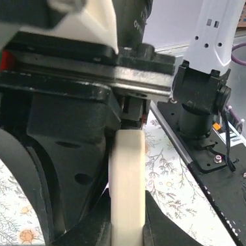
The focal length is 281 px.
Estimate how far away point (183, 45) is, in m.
0.78
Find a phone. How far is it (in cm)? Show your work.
Location: (126, 169)
Endpoints: (110, 221), (144, 221)
Span in the image = 144 - 110 = 34 px
Physical span ~ 1.1 cm
Depth = focal length * physical span / span in the image = 281 * 1.1 / 34 = 9.1 cm
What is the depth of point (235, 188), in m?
0.46
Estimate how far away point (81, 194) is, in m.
0.13
